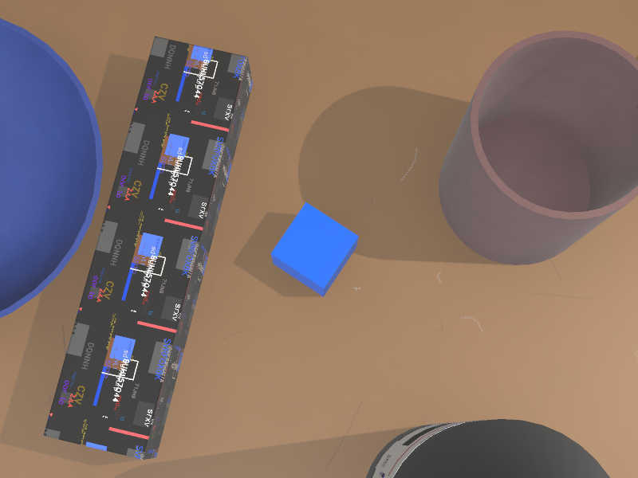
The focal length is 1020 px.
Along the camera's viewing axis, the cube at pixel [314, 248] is forty-nine centimetres out.
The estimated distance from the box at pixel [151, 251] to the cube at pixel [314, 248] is eight centimetres.
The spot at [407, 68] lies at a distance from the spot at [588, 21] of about ten centimetres.
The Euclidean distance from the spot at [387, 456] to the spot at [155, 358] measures twelve centimetres.
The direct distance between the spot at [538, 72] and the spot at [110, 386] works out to twenty-four centimetres.
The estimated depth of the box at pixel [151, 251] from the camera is forty-eight centimetres.
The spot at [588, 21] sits fifty-five centimetres from the camera.
